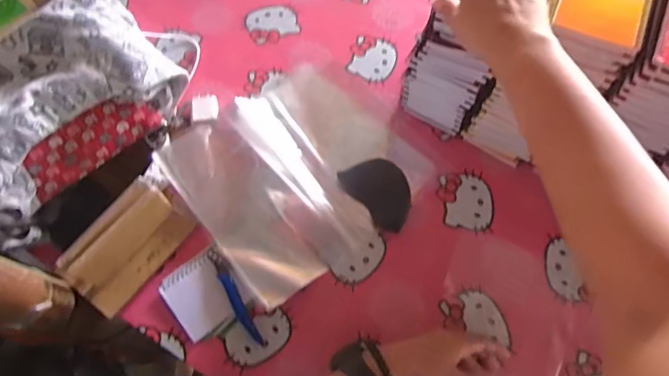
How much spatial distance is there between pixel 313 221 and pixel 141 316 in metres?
0.237

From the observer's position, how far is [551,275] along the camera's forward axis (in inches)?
21.84

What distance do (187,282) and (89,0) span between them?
389 millimetres

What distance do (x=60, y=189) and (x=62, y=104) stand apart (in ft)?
0.352

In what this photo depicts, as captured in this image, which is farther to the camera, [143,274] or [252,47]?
[252,47]

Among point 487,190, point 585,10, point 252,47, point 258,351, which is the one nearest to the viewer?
point 585,10

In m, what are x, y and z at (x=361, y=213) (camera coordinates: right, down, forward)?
(0.036, 0.033, 0.591)

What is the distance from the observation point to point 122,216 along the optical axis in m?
0.506

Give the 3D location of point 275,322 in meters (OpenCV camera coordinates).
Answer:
(-0.071, 0.161, 0.544)

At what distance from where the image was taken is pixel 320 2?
2.399 feet

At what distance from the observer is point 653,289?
25.9 centimetres

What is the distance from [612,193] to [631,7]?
25.8 centimetres

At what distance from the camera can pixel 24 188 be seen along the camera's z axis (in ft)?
1.765

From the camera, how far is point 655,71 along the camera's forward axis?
1.359 feet

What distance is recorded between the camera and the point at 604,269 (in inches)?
11.21

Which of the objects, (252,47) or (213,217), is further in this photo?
(252,47)

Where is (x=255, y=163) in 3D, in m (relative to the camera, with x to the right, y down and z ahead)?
(-0.105, -0.033, 0.609)

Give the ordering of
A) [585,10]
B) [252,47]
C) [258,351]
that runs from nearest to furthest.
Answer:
[585,10]
[258,351]
[252,47]

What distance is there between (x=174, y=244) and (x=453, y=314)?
356 mm

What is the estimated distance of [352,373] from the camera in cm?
45.8

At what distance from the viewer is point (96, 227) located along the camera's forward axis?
49.9cm

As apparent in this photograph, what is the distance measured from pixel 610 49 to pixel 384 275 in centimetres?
34.1
